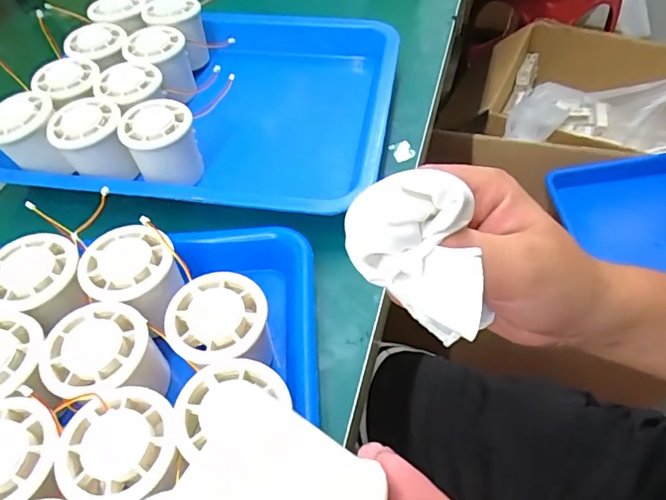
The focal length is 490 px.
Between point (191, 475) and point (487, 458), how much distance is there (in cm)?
30.2

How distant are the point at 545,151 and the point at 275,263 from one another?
676mm

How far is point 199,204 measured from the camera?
14.86 inches

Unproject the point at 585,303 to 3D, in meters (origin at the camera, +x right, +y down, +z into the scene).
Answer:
(0.116, 0.024, 0.228)

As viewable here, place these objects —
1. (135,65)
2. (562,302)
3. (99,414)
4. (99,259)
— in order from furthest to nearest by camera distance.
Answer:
(135,65)
(99,259)
(99,414)
(562,302)

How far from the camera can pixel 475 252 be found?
0.197 meters

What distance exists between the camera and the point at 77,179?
386mm

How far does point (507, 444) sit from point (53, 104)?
485 mm

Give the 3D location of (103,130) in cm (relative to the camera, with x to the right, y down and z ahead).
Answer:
(-17.7, -9.2, 38.1)

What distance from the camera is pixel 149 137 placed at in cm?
37.6

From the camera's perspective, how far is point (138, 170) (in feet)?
1.338

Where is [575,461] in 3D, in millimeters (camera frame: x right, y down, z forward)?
(197, 172, 402)

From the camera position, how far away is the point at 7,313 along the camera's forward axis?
29.0 centimetres

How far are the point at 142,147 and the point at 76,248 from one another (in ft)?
0.317

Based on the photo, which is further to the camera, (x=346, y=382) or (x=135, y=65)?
(x=135, y=65)

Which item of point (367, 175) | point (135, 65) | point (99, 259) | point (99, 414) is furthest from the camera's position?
point (135, 65)

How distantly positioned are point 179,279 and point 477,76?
111.1cm

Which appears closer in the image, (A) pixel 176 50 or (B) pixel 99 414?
(B) pixel 99 414

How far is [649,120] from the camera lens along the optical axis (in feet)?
3.430

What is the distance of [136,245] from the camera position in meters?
0.313

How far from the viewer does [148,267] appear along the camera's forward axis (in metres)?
0.304

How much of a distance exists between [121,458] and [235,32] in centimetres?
43.1

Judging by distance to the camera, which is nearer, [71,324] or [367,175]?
[71,324]
